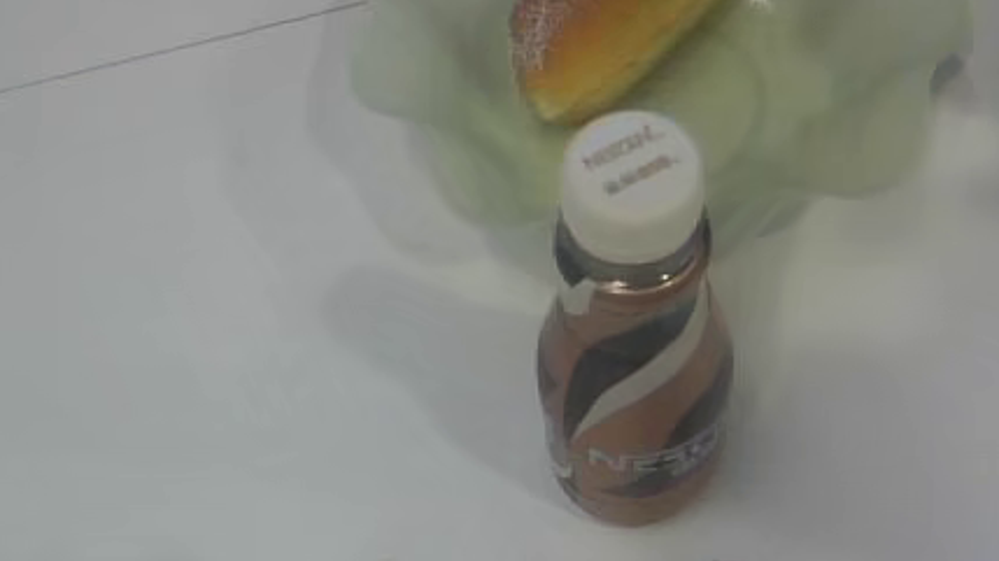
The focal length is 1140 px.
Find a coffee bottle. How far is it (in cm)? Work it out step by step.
Pixel: (632, 350)
Edge pixels: (548, 317), (720, 317)
Size in pixels = 720 - 548 = 172 px
True size ≈ 4.5 cm
Depth = focal length × true size / size in pixels = 1140 × 4.5 / 172 = 29.8 cm
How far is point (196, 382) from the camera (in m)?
0.421
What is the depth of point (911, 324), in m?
0.408
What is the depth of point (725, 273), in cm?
42.4
